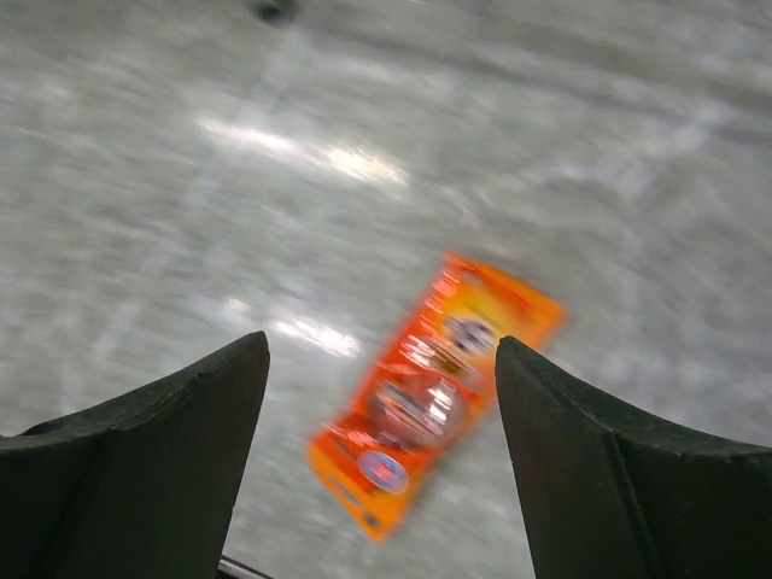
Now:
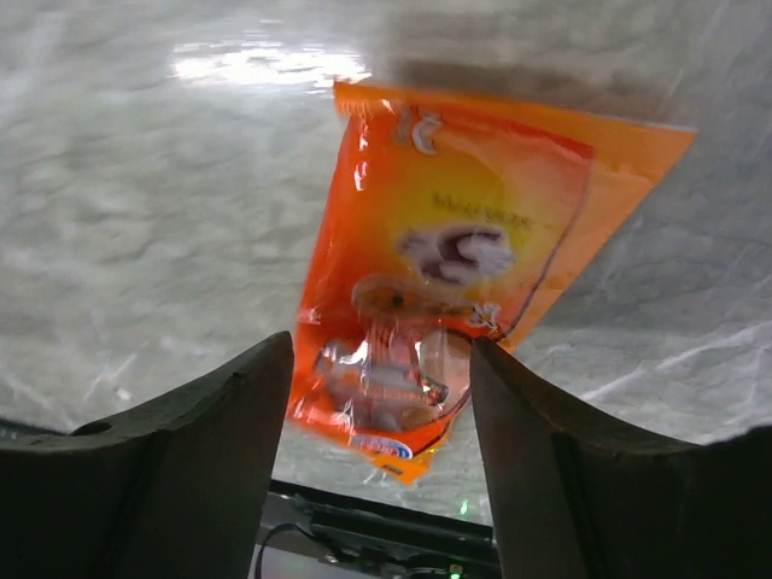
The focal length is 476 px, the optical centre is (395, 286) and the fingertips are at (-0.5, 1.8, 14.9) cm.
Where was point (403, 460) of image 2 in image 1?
[393, 494]
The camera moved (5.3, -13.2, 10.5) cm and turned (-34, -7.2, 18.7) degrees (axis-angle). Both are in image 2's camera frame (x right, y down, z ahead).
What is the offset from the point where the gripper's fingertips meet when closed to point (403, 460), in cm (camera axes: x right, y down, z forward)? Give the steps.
In image 1: (393, 494)
Lens distortion: small
Corrected for the turn = (393, 494) rotated by (34, 7.2, -18.7) degrees = (470, 184)
Parallax in y = 184 − 460 = -276 px
Pixels from centre = 184 − 286 = -102 px
Depth = (focal length × move down − pixels from centre × move ahead) ÷ parallax = (476 × (-13.2) − (-102) × 10.5) ÷ (-276) = (-6283.2 − (-1071)) ÷ (-276) = -5212.2 ÷ (-276) = 18.9 cm
Right of the camera = (x − centre x) × depth ÷ focal length = (403 − 395) × 18.9 ÷ 476 = 0.3 cm
Down from the camera = (y − centre y) × depth ÷ focal length = (460 − 286) × 18.9 ÷ 476 = 6.9 cm
Offset = (right, down, depth) − fingertips = (0.3, 6.9, 18.9) − (-0.5, 1.8, 14.9) = (0.8, 5.1, 4.0) cm
Between the fingers? no
